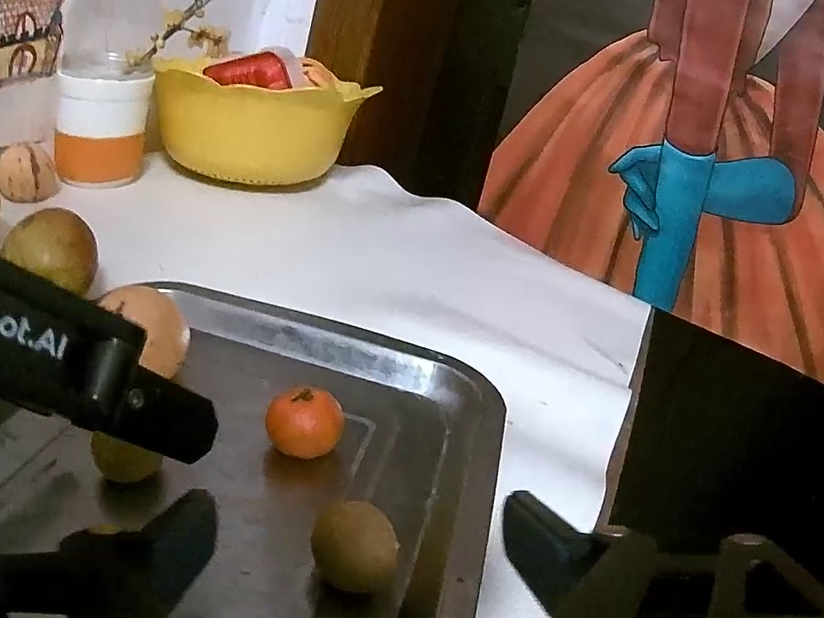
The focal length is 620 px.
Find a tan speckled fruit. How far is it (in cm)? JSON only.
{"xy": [354, 542], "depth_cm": 17.2}
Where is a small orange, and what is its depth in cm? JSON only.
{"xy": [303, 423], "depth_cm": 22.4}
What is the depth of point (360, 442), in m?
0.250
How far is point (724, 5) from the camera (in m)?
0.570
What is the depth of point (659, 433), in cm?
82.9
